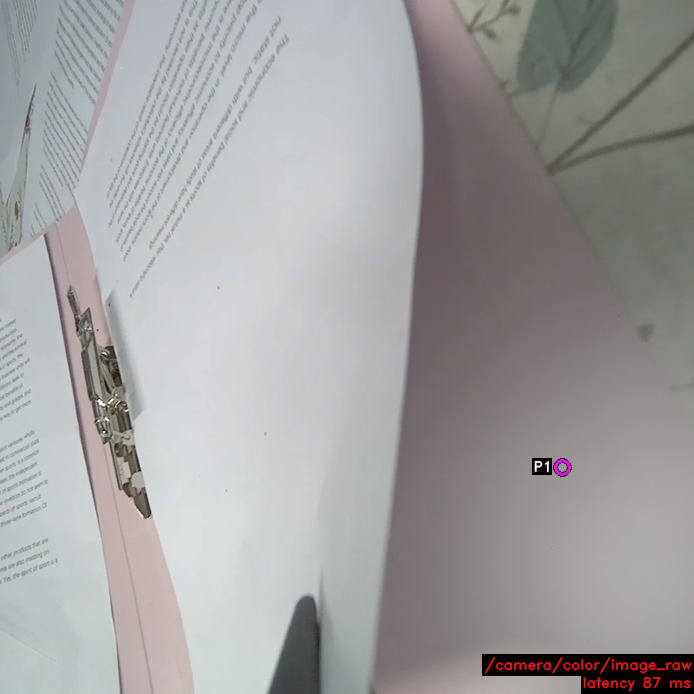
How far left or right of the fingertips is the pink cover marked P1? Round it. It comes to 5 cm right.
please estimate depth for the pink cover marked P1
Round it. Looks like 8 cm.
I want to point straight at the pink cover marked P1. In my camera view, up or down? Should be up.
